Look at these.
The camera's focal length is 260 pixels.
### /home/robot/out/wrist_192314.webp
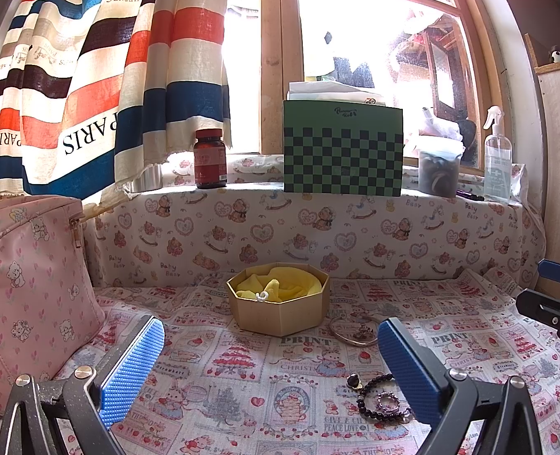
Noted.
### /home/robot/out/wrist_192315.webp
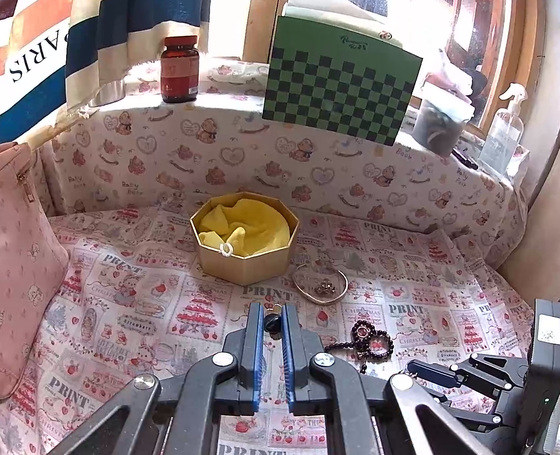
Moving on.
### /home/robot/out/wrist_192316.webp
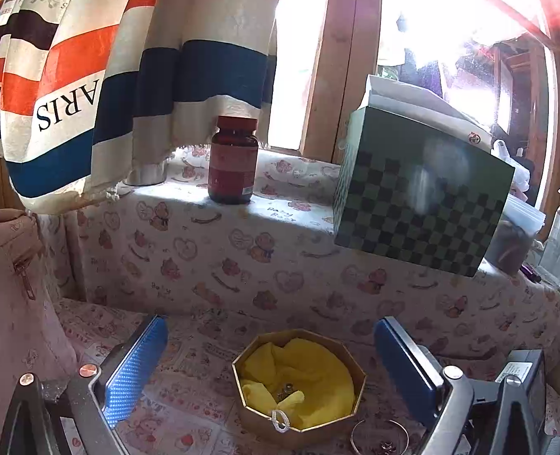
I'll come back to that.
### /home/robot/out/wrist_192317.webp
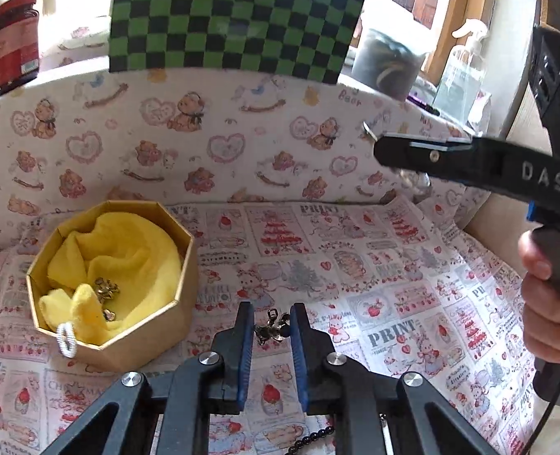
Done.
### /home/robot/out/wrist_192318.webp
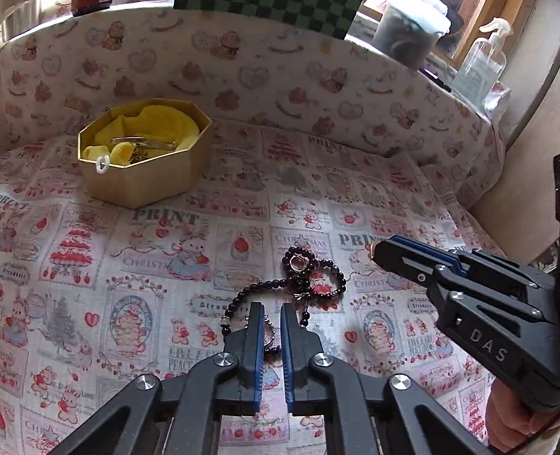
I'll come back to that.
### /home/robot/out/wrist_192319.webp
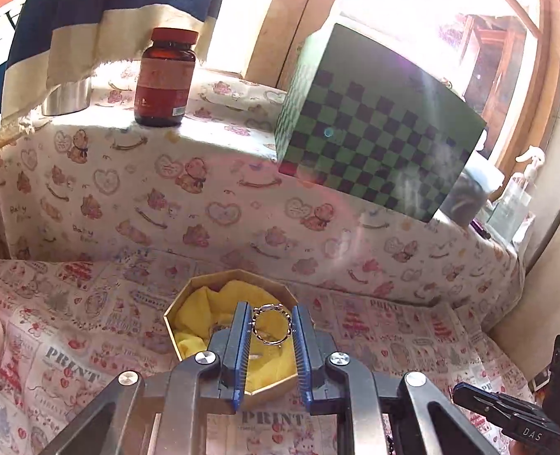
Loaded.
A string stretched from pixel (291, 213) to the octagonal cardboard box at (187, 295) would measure 13.0 centimetres.
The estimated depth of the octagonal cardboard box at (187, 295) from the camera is 21.3 centimetres.
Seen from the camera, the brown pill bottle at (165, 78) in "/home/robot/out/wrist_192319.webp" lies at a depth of 19.0 centimetres.
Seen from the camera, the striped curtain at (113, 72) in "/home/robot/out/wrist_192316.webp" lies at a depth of 17.1 centimetres.
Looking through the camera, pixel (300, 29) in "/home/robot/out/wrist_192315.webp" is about 21.2 centimetres away.
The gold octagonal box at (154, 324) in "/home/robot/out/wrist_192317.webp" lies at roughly 11.4 centimetres from the camera.
